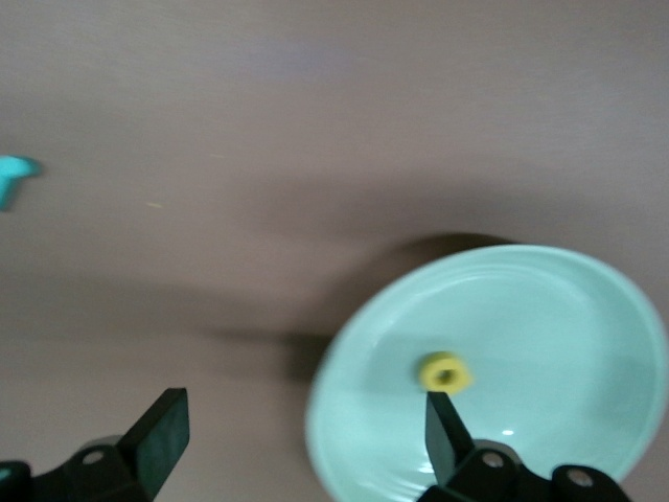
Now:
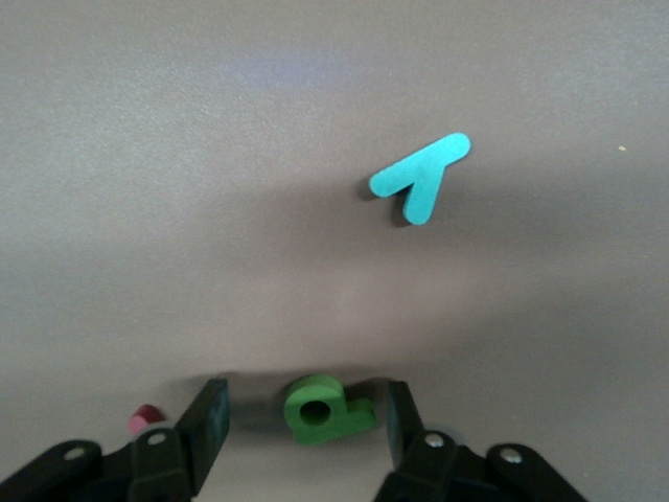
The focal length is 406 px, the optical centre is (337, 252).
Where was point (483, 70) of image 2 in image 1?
[56, 119]
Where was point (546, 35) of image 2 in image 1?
[105, 110]
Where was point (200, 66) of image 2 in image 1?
out of view
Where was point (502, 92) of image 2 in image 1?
[69, 139]
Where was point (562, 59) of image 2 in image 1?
[116, 131]
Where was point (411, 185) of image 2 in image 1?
out of view
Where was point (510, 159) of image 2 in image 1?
[71, 187]
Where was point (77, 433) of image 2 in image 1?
out of view
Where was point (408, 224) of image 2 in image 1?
out of view
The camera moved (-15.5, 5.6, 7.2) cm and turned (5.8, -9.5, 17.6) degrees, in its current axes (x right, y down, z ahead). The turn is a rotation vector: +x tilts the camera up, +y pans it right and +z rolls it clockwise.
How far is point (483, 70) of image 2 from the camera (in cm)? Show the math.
In image 1: (56, 119)
Lens distortion: small
Without the rotation = (56, 119) rotated by (-5.8, 9.5, -17.6) degrees = (132, 244)
Parallax in x = 132 - 483 = -351 px
Pixels from centre = 132 - 337 = -205 px
Depth = (focal length * move right - pixels from centre * move ahead) / parallax = (406 * (-15.5) - (-205) * 7.2) / (-351) = (-6293 - (-1476)) / (-351) = -4817 / (-351) = 13.7 cm
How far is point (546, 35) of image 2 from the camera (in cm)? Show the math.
In image 1: (105, 110)
Lens distortion: small
Without the rotation = (105, 110) rotated by (-5.8, 9.5, -17.6) degrees = (168, 222)
Parallax in x = 168 - 546 = -378 px
Pixels from centre = 168 - 337 = -169 px
Depth = (focal length * move right - pixels from centre * move ahead) / parallax = (406 * (-15.5) - (-169) * 7.2) / (-378) = (-6293 - (-1216.8)) / (-378) = -5076.2 / (-378) = 13.4 cm
